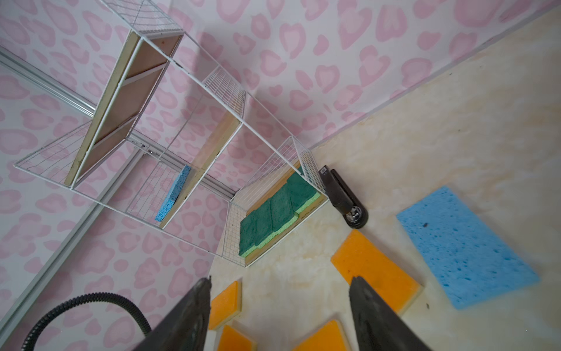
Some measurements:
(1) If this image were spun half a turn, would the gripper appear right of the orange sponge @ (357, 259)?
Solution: yes
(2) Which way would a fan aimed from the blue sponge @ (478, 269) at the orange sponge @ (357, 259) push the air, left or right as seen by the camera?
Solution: left
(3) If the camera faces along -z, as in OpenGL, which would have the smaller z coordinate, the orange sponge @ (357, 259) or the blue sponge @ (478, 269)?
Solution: the orange sponge
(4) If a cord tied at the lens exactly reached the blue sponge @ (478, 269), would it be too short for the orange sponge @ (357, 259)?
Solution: yes
